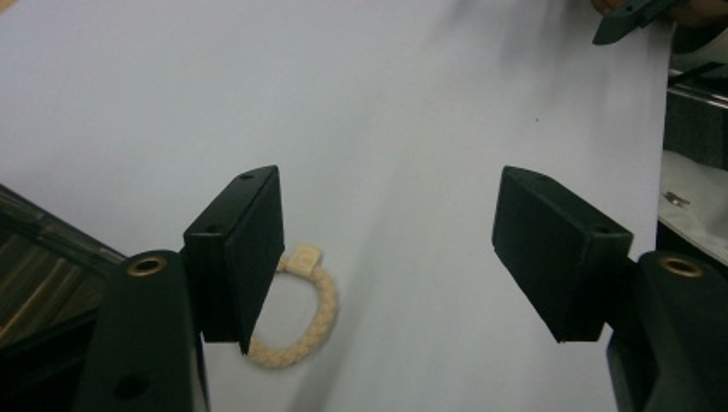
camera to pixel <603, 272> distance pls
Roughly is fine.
74 millimeters
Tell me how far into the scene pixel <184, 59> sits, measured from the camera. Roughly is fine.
281 millimeters
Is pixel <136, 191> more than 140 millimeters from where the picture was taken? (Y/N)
Y
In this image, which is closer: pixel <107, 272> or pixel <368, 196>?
pixel <107, 272>
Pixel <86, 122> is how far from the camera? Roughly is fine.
254 millimeters
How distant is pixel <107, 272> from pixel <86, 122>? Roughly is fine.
134 millimeters
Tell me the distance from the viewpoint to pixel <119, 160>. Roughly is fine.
240 millimeters
